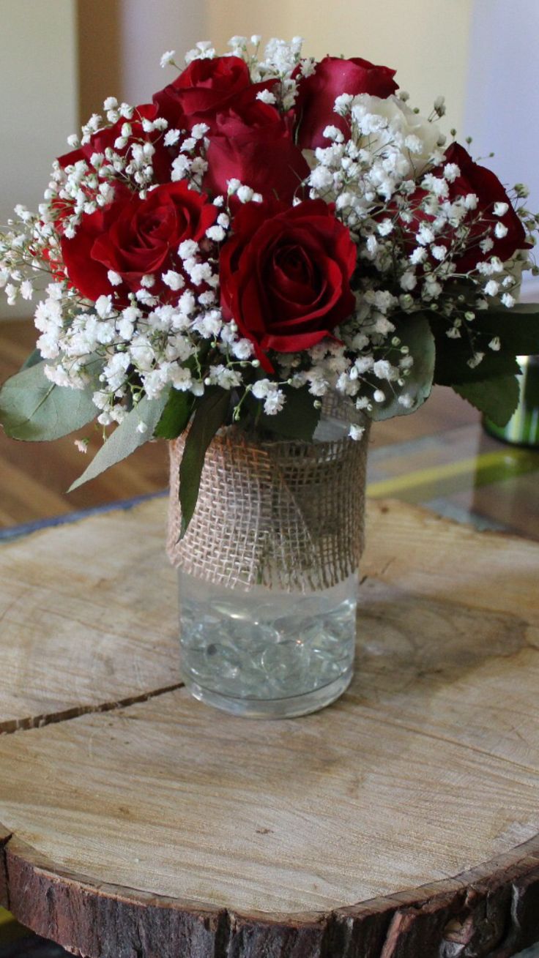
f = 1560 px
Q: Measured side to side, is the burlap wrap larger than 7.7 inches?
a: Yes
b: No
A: b
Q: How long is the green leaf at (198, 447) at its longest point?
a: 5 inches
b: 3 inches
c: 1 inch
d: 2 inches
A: b
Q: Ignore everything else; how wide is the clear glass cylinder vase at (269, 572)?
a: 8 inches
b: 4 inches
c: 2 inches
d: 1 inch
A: b
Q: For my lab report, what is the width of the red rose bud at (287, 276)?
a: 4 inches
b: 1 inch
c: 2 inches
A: c
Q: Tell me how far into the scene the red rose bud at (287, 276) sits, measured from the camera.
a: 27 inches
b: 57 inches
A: a
